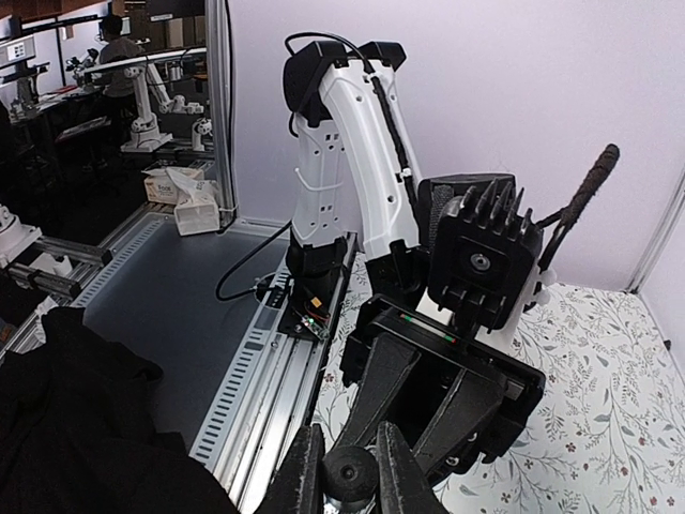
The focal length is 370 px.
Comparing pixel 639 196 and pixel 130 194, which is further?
pixel 130 194

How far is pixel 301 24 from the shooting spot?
56.5 centimetres

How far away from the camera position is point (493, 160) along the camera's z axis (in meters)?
0.651

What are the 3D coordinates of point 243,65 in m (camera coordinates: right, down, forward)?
(-0.196, -0.367, 0.627)

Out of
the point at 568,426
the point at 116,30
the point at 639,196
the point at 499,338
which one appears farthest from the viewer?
the point at 116,30

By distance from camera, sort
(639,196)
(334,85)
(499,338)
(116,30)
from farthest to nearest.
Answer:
(116,30), (639,196), (334,85), (499,338)

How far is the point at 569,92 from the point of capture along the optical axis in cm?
54.0

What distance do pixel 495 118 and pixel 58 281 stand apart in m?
0.918

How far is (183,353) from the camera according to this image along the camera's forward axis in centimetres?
51.4

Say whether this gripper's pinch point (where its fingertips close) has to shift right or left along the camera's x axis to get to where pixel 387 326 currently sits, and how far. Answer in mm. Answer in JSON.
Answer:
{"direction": "right", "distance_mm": 19}

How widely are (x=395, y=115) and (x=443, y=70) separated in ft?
1.213

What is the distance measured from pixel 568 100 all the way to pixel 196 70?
0.822 meters

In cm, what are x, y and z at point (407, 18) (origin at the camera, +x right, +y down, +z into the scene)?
(10.9, -40.7, 53.2)

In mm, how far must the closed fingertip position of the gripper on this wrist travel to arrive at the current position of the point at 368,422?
38

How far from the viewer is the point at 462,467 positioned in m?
0.161

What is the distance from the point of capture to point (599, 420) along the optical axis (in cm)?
43.5

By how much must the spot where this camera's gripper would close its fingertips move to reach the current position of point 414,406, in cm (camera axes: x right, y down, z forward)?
(3.3, 2.1, 7.1)

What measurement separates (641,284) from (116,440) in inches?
42.82

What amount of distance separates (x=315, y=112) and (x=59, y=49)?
4.282m

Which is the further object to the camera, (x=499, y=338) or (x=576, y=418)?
(x=576, y=418)

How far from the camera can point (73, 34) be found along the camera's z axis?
2666 millimetres

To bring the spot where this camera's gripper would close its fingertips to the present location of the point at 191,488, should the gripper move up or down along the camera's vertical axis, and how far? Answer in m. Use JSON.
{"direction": "down", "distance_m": 0.196}

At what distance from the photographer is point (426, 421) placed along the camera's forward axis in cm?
16.1

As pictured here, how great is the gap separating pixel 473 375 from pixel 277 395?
0.391m

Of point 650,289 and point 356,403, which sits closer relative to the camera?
point 356,403

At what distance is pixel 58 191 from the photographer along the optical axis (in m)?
2.533

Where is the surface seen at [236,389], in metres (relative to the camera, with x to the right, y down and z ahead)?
(-0.152, 0.189, 0.476)
